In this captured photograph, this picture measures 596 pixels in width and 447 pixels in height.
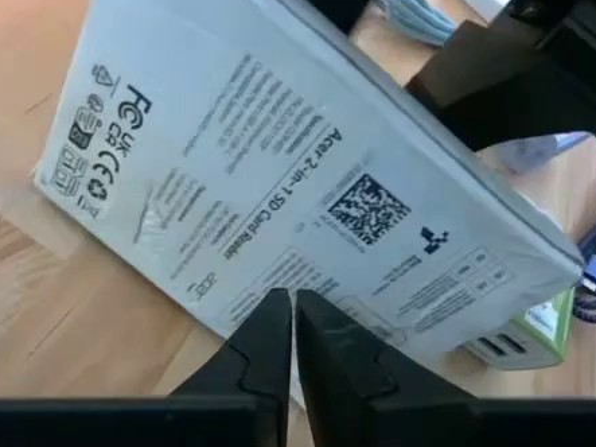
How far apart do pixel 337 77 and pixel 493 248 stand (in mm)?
49

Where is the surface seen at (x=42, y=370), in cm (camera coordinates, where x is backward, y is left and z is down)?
(-11.4, 7.1, 4.1)

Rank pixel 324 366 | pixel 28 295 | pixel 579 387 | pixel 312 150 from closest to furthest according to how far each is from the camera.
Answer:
pixel 324 366 → pixel 312 150 → pixel 28 295 → pixel 579 387

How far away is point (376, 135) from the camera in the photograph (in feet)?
0.300

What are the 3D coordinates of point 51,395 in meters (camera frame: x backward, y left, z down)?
(-0.113, 0.068, 0.048)

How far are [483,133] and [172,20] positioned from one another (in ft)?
0.255

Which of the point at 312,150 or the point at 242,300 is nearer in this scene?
the point at 312,150

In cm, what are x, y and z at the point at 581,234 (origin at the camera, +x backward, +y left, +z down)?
(-25.3, -15.4, 0.6)

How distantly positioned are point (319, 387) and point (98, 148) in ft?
0.272

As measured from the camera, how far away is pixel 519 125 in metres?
0.106

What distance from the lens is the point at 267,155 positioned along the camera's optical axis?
0.329ft

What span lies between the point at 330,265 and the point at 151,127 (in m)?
0.056

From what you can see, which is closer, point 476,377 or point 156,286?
point 156,286

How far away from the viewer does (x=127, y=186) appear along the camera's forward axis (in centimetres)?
11.6

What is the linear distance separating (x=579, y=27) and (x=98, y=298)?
140 mm

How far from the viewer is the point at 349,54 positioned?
8.8 cm

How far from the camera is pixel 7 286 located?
4.62 inches

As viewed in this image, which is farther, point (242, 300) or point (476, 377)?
point (476, 377)

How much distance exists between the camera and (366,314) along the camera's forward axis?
0.381 feet

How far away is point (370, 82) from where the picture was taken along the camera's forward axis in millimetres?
89

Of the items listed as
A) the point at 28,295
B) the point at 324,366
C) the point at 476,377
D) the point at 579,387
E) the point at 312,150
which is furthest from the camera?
the point at 579,387

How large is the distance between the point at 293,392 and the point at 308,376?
62 mm

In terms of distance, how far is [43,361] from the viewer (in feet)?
0.377
